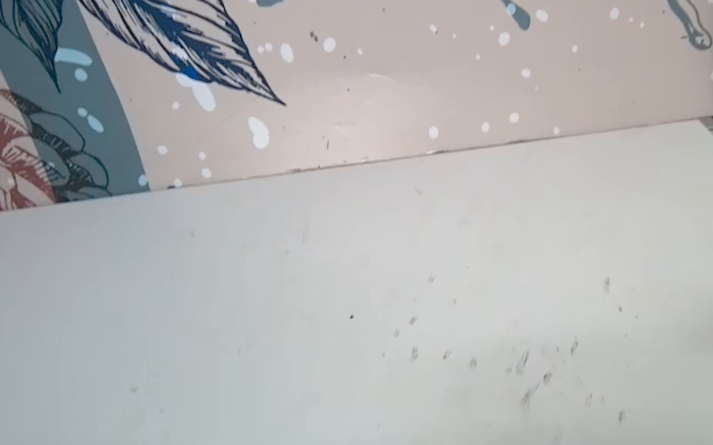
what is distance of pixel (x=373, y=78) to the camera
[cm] 50.5
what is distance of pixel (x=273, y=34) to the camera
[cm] 50.4
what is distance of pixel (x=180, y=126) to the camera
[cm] 54.7
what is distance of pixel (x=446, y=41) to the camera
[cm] 48.3
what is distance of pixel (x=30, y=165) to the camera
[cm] 58.3
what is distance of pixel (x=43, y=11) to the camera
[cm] 52.4
